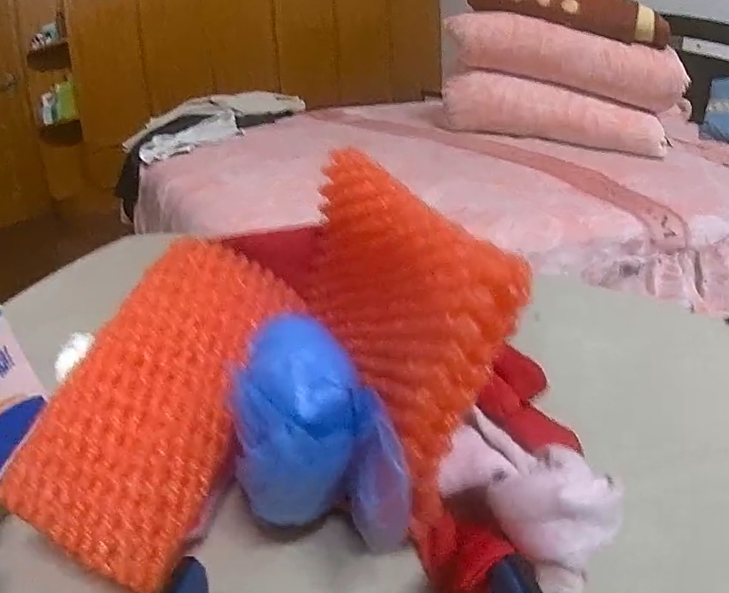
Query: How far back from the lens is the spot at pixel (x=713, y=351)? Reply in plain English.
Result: From the lens, the spot at pixel (x=713, y=351) is about 284 mm away.
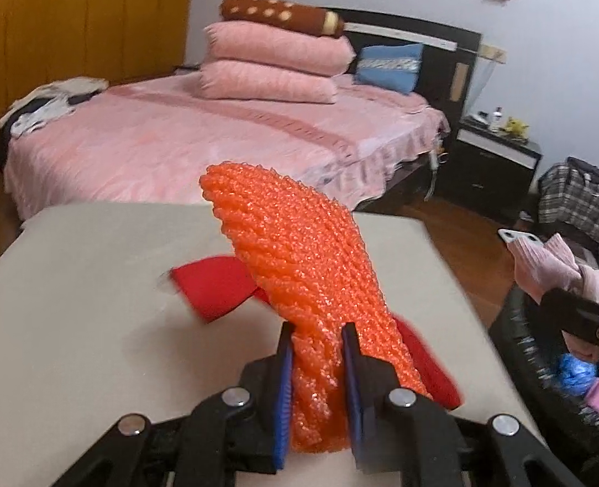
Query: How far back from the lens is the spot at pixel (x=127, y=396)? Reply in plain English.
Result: From the lens, the spot at pixel (x=127, y=396) is about 211 mm away.
